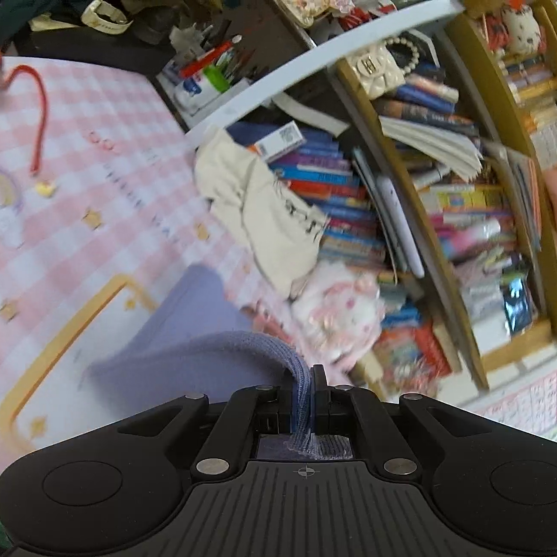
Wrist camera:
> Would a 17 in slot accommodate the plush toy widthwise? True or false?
True.
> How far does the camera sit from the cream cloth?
22.7 in.
